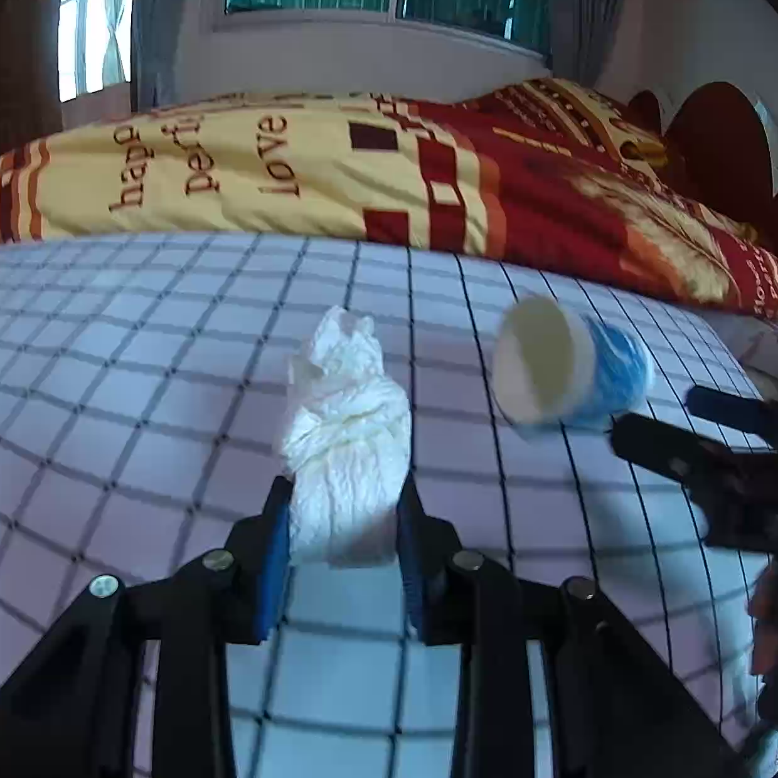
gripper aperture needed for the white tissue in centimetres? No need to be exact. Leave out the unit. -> 4
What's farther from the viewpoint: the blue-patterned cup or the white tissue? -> blue-patterned cup
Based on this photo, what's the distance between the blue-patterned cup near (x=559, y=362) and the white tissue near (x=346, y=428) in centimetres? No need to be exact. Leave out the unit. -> 11
